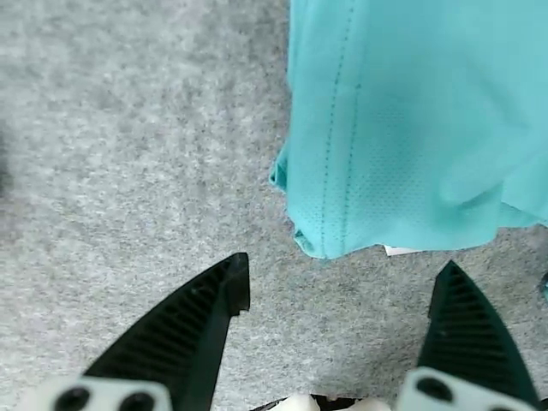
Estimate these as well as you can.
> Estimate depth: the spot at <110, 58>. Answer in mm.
About 123 millimeters
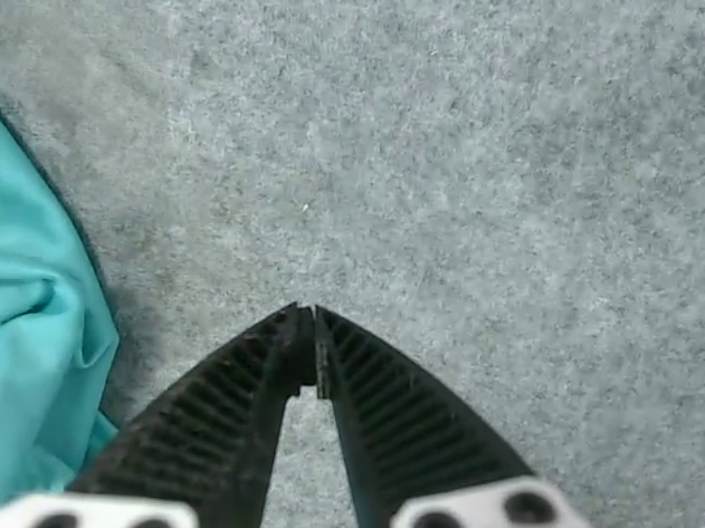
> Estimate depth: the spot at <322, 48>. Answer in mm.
About 218 millimeters
